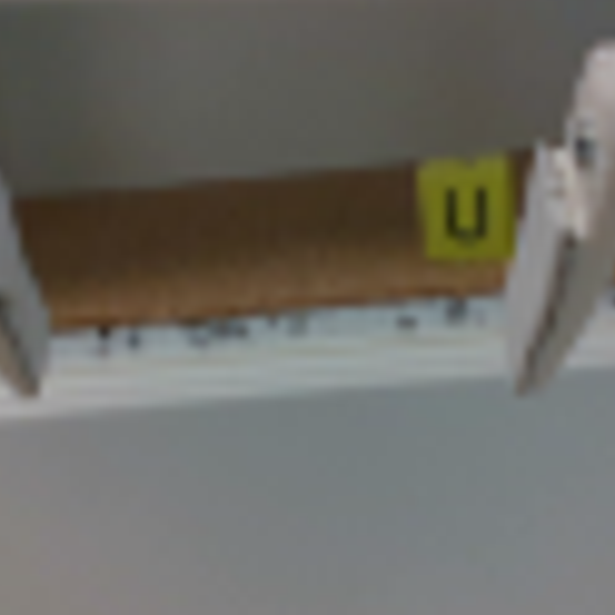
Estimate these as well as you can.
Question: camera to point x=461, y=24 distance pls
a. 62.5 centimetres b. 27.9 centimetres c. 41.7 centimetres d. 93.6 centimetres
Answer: a.

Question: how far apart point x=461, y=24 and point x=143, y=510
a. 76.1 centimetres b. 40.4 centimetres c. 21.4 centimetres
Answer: b.

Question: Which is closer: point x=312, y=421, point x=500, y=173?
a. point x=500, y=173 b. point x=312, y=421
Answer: b.

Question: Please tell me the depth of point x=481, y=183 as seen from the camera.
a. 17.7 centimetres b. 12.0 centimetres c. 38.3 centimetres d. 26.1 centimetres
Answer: c.

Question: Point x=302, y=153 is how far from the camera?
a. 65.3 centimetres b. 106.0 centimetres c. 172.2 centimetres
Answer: a.

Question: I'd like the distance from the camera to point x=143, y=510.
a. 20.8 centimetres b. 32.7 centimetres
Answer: b.

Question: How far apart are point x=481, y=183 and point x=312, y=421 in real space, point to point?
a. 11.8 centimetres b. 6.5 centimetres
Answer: a.

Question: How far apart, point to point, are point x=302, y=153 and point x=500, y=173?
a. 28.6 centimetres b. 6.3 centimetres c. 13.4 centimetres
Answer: a.

